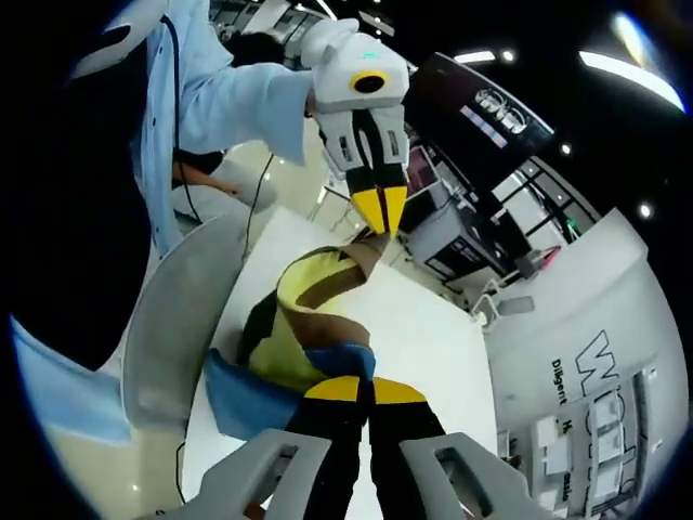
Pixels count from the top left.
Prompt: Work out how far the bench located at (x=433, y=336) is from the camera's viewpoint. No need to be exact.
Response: roughly 83 cm

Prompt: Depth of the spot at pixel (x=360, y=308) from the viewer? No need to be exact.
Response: roughly 68 cm

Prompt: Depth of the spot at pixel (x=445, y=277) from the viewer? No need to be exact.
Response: roughly 268 cm

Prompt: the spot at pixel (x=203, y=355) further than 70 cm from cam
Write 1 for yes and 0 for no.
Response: 0

